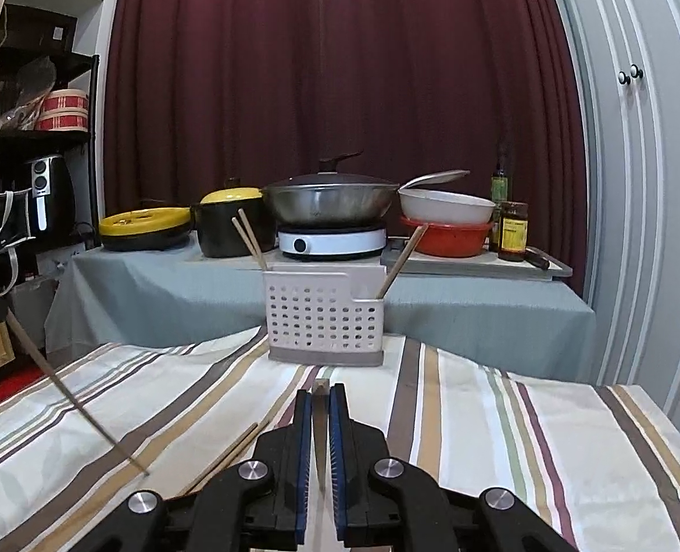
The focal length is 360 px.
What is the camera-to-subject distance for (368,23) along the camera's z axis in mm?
980

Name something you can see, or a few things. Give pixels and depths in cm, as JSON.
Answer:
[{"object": "grey-covered counter", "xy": [460, 309], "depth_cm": 61.9}, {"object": "white perforated utensil holder", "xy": [325, 321], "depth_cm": 53.4}]

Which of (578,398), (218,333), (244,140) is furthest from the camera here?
(244,140)

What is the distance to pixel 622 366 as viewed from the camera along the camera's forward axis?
2.248 ft

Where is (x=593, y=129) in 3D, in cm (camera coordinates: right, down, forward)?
(78.5, -47.2, 82.4)

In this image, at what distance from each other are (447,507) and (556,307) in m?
0.642

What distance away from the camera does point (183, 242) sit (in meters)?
1.033

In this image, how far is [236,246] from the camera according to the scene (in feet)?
2.849

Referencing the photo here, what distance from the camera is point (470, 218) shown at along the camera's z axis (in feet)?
2.287

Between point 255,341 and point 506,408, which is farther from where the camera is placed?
point 255,341

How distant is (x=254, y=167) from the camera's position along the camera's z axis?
1232mm

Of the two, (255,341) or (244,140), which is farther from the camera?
(244,140)

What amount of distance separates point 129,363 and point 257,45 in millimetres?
1143

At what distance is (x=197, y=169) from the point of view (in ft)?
4.059

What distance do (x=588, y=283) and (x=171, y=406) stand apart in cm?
112.7

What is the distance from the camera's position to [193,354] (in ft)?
1.975

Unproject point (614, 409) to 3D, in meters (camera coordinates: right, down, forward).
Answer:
(0.392, 0.173, 0.363)

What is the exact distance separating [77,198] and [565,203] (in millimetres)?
1703
